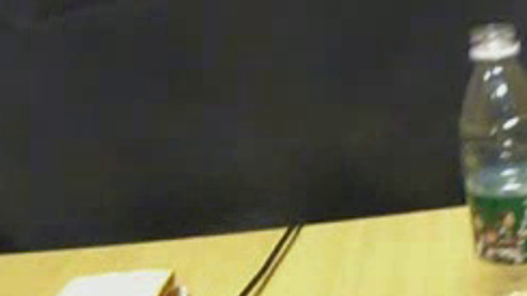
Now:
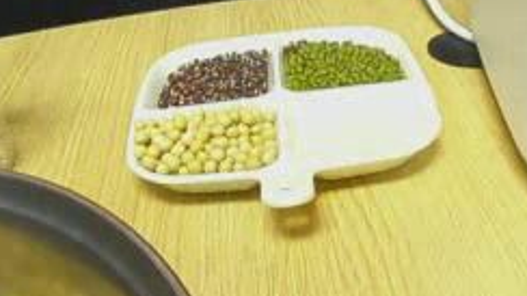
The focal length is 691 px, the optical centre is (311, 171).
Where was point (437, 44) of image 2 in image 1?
out of view
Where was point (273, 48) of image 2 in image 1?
out of view
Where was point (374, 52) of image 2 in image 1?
out of view
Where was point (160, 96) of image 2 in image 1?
out of view
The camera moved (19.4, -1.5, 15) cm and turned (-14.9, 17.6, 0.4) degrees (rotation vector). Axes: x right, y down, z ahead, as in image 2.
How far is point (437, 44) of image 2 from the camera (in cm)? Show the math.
In image 1: out of view, so can't triangulate
Estimated depth: about 42.5 cm
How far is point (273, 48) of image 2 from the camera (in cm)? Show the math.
In image 1: out of view, so can't triangulate
Estimated depth: about 41.5 cm
